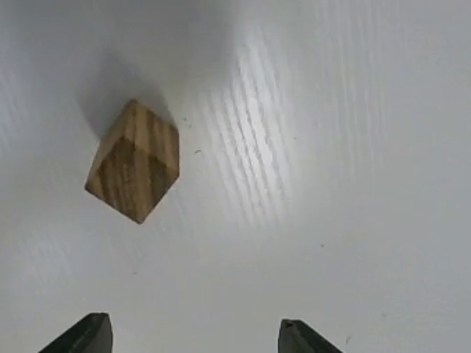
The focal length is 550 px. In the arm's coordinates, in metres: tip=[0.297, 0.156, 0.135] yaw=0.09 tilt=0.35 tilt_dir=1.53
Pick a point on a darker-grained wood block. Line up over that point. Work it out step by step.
Darker-grained wood block: pixel (132, 171)
Where the gripper would land: (177, 150)
Error right in the image ~ -0.020 m
Error up in the image ~ 0.012 m (as if seen from straight overhead; perspective puts the point's pixel below the landing spot)
Image right, in the arm's axes = (cos(yaw), sin(yaw)) = (cos(0.09), sin(0.09)) = (0.996, 0.090)
Image up, in the arm's axes = (-sin(yaw), cos(yaw)) = (-0.090, 0.996)
Move = error right * image right + error up * image up = -0.020 * (0.996, 0.090) + 0.012 * (-0.090, 0.996) = (-0.021, 0.010) m
Goal = tip + move = (0.297, 0.156) + (-0.021, 0.010) = (0.276, 0.166) m
Length of the move = sqrt((-0.021)**2 + 0.010**2) = 0.023 m
Lined up to begin with (within 0.02 m)? 0.023 >= 0.02, so no
